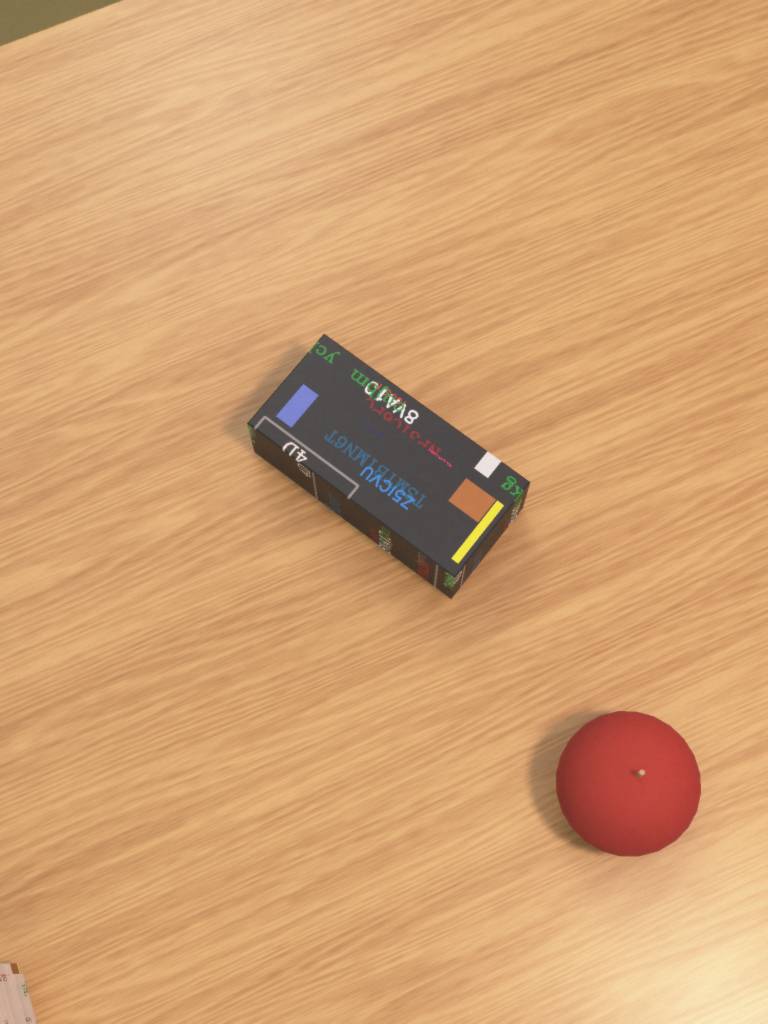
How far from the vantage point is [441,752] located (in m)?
0.77

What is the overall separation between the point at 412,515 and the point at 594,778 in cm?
16.1

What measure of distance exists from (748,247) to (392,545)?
0.913ft

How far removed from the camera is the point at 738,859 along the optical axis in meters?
0.75

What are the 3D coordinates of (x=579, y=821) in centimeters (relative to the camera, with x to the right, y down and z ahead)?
(9.4, 15.0, 71.0)

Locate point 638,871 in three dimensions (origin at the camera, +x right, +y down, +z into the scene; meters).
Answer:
(0.129, 0.183, 0.748)

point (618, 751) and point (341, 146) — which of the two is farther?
point (341, 146)

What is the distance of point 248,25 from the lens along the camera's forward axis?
89.6cm

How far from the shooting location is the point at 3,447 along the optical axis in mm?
816

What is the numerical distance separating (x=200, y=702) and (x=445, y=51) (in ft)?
1.37

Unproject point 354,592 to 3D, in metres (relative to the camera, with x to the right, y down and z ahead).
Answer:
(-0.016, 0.043, 0.791)

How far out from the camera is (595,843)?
714 millimetres

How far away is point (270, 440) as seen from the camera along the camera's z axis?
76.8 cm

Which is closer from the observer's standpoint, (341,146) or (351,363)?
(351,363)

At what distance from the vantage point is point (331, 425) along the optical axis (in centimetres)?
76.9

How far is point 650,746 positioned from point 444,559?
5.44 inches

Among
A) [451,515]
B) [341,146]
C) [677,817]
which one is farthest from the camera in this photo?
[341,146]

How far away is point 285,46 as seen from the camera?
89.2cm

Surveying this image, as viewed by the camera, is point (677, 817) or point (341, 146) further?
point (341, 146)

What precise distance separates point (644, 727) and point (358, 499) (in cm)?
18.4

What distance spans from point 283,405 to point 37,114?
0.855 ft

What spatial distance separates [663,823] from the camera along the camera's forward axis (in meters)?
0.70

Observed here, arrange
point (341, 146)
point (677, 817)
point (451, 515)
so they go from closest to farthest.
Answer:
point (677, 817) → point (451, 515) → point (341, 146)
